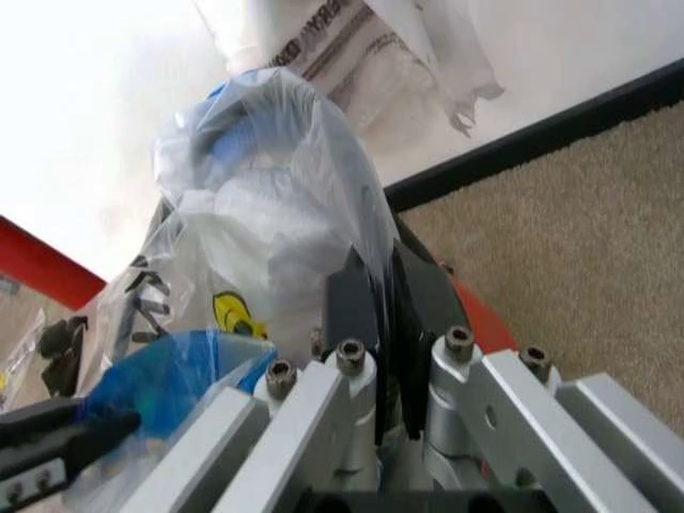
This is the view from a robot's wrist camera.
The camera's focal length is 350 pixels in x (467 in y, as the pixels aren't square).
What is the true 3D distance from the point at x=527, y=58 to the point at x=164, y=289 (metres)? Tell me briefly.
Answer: Best guess: 0.448 metres.
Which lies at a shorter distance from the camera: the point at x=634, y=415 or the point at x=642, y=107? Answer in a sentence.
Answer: The point at x=634, y=415 is closer to the camera.
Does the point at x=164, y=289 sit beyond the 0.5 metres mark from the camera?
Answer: no
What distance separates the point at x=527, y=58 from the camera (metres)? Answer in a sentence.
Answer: I'd say 0.425 metres.
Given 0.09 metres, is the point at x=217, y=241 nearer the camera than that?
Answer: no
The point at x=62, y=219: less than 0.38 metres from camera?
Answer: no
